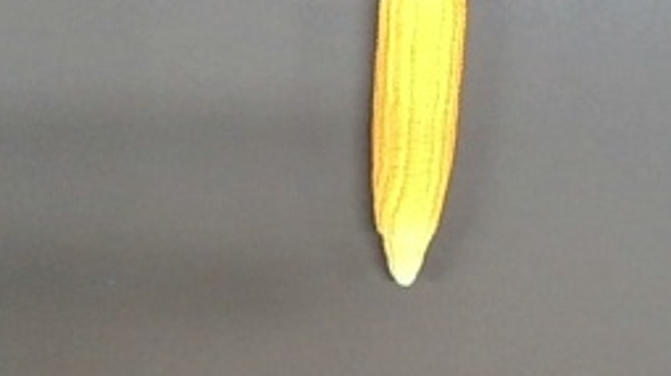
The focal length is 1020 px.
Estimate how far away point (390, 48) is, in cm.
55.9
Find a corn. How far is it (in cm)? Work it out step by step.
Position in the image: (424, 3)
Edge pixels: (376, 101), (460, 106)
Span in pixels = √((460 - 376)² + (106 - 101)²) = 84 px
Actual span ≈ 4.7 cm
Depth = focal length · actual span / span in pixels = 1020 · 4.7 / 84 = 57.1 cm
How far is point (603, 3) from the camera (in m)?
0.590
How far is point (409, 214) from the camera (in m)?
0.568
